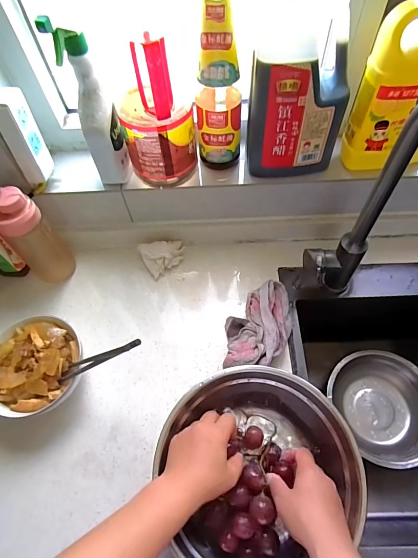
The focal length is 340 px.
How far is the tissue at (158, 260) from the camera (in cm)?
65.1
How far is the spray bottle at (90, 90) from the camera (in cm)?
49.1
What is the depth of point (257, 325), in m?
0.550
